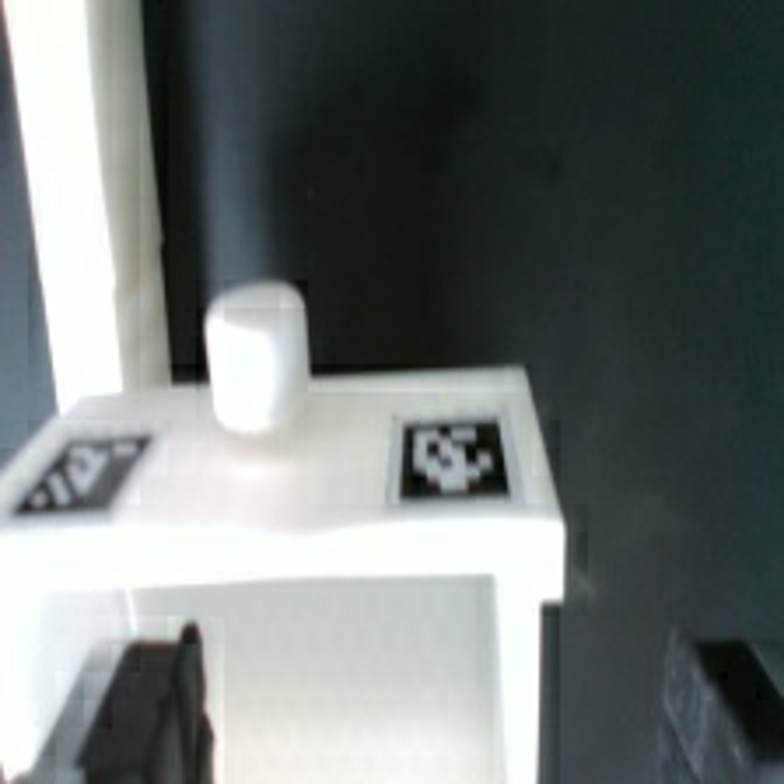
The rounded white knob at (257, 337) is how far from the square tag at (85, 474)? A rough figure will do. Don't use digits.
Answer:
Four centimetres
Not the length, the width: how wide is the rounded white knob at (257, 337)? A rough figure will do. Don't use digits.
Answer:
Two centimetres
